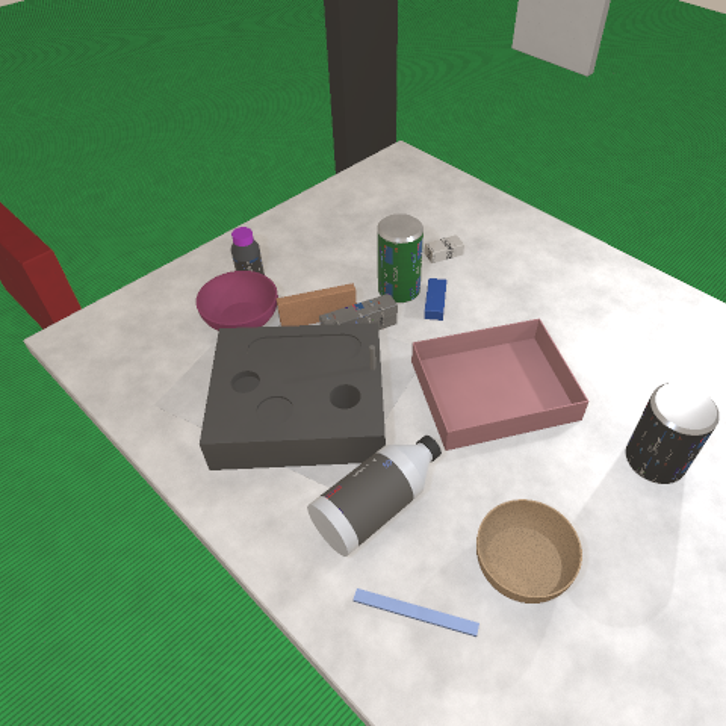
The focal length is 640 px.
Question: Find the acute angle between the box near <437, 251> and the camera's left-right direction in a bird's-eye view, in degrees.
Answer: 22

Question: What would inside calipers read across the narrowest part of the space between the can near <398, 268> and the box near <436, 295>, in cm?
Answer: 1

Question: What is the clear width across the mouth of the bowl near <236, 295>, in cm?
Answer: 11

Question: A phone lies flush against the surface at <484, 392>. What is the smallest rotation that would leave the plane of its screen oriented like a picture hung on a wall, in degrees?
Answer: 90

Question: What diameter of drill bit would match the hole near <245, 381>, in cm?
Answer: 4

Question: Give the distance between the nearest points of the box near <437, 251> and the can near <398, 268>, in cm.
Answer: 5

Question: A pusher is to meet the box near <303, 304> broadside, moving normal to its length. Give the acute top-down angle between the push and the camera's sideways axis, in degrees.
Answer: 76

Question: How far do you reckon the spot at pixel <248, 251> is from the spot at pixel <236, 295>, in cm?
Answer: 7

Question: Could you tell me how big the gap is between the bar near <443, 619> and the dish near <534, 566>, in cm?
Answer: 4

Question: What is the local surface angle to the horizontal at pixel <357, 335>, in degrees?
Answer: 6

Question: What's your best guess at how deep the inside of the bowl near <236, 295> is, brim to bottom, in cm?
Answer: 4

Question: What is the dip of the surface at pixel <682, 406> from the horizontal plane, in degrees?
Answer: 0

